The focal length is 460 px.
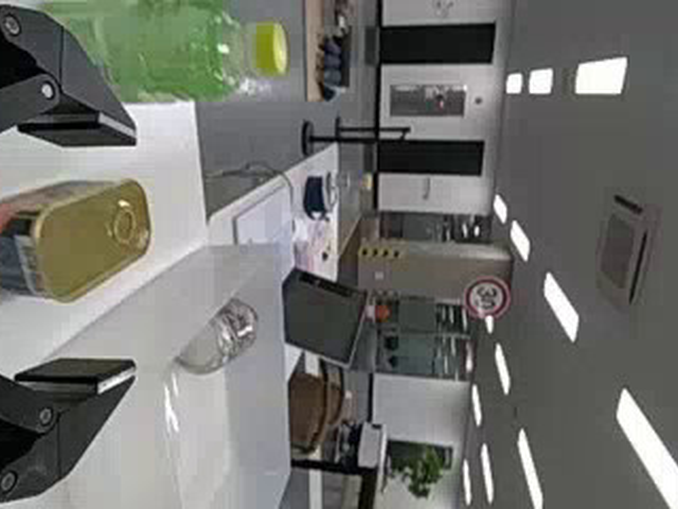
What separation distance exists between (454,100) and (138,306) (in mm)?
9933

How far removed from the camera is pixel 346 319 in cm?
109.6

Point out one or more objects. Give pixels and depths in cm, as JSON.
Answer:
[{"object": "bottle", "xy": [221, 338], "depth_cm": 45.5}, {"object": "bin", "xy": [248, 414], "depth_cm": 59.8}]

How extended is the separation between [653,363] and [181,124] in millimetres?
3766

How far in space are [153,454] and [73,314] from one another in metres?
0.121

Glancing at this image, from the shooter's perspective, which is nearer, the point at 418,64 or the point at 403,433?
the point at 418,64

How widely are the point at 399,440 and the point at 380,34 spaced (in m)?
8.845

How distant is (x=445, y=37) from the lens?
9.109 meters

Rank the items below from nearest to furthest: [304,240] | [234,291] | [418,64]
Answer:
1. [234,291]
2. [304,240]
3. [418,64]

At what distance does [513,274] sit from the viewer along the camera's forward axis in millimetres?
7815

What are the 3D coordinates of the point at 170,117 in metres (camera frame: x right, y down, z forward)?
(-0.162, -0.131, 0.436)

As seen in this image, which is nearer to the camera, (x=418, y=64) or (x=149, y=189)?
(x=149, y=189)

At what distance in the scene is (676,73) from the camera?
3163 millimetres

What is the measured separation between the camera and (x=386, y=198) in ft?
33.623

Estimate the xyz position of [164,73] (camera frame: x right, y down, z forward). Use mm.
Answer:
(-102, -106, 265)

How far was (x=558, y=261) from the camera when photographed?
542.4 centimetres

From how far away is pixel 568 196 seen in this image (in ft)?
16.968

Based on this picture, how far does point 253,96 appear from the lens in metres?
3.160
